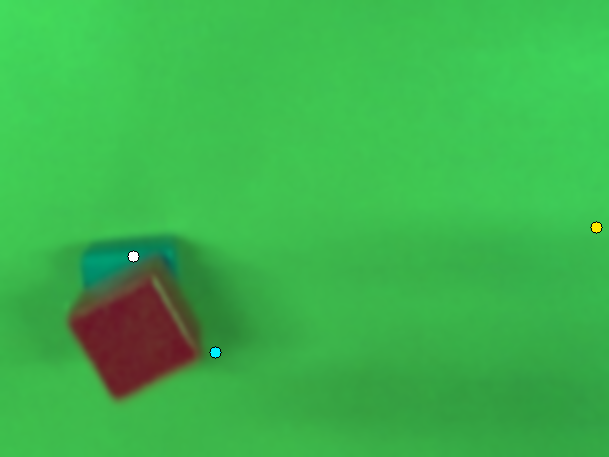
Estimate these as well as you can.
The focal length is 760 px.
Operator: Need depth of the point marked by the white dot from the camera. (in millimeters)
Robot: approximately 395 mm
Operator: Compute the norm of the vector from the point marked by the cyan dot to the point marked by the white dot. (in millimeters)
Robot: approximately 90 mm
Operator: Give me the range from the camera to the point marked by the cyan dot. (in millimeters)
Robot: approximately 450 mm
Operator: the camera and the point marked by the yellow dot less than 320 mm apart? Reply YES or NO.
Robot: NO
